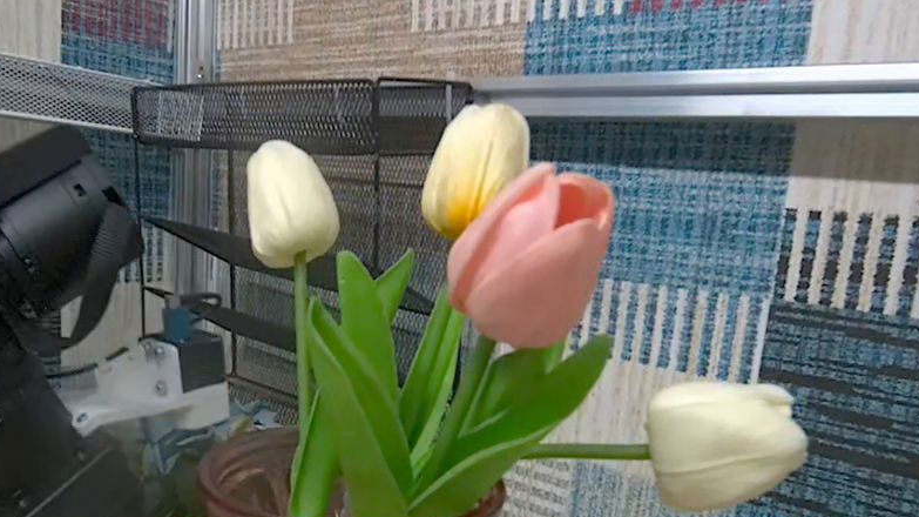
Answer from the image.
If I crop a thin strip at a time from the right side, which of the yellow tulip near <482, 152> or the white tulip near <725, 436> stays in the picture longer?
the yellow tulip
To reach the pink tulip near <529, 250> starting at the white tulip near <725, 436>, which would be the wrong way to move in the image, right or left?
right
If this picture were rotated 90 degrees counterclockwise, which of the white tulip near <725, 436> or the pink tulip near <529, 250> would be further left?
the pink tulip
